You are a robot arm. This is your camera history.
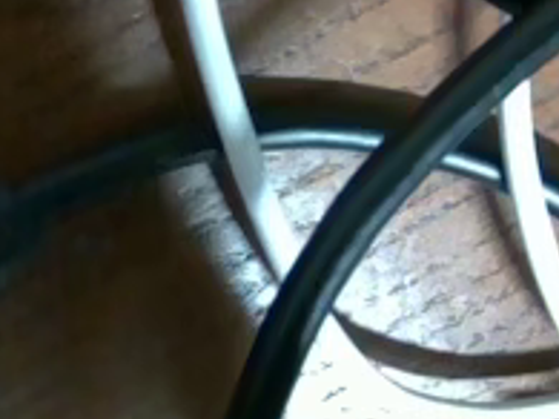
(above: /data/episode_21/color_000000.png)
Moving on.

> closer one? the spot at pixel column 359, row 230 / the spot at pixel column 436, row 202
the spot at pixel column 359, row 230
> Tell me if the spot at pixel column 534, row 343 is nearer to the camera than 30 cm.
yes
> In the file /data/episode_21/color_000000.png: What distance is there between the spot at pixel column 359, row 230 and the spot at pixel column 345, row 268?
0.3 cm
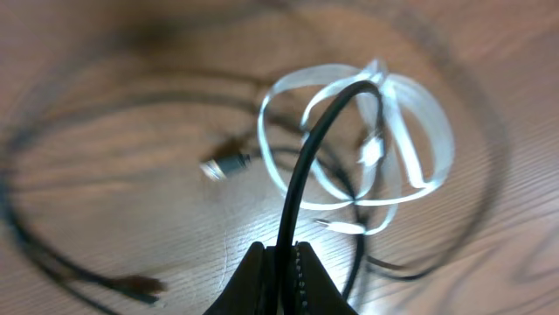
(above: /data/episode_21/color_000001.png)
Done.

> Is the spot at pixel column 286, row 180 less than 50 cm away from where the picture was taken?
yes
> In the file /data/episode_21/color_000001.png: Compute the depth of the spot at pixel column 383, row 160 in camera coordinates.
24.7 cm
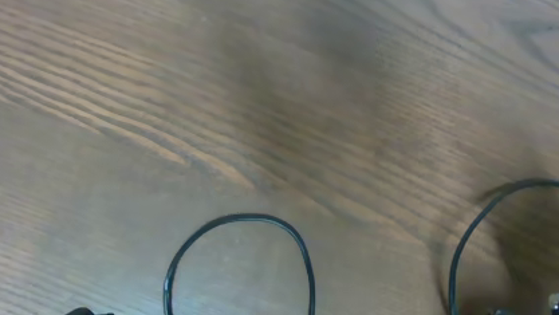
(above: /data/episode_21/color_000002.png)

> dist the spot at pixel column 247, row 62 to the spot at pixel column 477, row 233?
26.3 cm
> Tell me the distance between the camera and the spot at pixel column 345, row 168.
39.0 cm
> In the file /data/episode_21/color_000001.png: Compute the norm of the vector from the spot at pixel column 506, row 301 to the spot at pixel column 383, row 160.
21.3 cm
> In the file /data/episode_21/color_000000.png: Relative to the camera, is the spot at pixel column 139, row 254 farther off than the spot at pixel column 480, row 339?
no
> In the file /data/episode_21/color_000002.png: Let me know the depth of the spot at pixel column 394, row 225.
38.2 cm
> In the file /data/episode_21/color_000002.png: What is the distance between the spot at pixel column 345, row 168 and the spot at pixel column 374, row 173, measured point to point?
2.8 cm
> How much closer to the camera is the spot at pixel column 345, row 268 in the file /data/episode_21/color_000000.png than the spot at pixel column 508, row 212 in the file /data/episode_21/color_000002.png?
31.6 cm
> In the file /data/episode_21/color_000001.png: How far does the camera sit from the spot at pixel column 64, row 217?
19.9 cm
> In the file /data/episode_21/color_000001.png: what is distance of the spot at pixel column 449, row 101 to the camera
25.5 cm
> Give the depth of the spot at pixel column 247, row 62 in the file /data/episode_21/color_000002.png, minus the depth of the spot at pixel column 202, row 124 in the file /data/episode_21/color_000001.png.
19.4 cm
